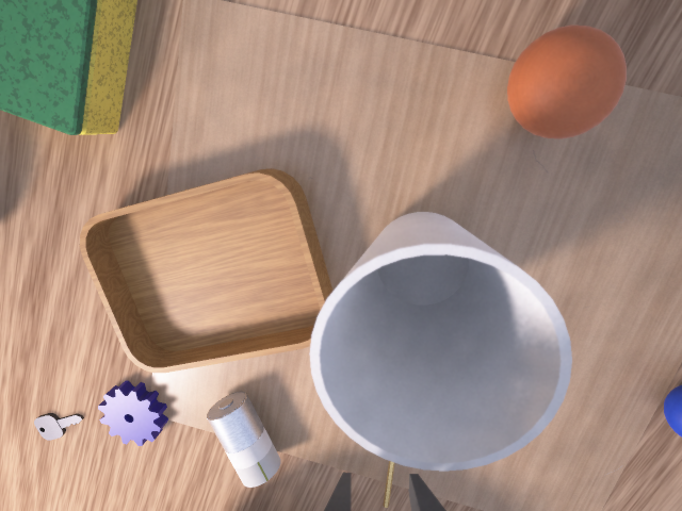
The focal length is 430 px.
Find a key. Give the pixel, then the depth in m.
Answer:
(54, 425), 0.294 m

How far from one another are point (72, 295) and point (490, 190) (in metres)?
0.253

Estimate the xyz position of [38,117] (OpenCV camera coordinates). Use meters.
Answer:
(-0.140, -0.064, 0.198)

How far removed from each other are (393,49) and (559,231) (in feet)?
0.392

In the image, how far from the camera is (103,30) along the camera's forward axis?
7.60 inches

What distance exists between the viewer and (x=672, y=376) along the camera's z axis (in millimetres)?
224

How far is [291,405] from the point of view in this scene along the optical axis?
0.866 ft

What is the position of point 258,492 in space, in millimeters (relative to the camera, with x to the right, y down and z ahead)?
(-56, 161, 290)

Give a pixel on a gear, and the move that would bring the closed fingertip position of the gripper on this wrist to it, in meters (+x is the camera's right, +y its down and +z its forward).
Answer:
[133, 413], offset (-0.146, 0.020, 0.119)

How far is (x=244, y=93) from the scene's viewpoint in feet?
0.700

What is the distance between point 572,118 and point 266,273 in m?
0.162

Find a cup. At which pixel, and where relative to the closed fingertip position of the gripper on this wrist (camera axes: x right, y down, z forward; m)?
[439,349], offset (0.030, -0.039, 0.038)

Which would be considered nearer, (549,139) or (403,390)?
(403,390)

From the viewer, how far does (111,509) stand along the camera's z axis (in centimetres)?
31.5

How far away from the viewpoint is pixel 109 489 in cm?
30.9

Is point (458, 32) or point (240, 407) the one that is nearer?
point (458, 32)

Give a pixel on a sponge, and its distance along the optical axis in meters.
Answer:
(65, 62), 0.188 meters

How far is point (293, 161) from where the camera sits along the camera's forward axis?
0.721ft

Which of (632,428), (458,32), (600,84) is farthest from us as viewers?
(632,428)

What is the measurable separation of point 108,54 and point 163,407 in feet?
0.677

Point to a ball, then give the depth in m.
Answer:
(567,82), 0.155 m

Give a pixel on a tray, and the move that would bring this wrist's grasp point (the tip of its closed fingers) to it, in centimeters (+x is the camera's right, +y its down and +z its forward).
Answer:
(210, 273), offset (-8.8, -7.1, 9.0)

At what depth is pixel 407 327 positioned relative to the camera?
207 millimetres
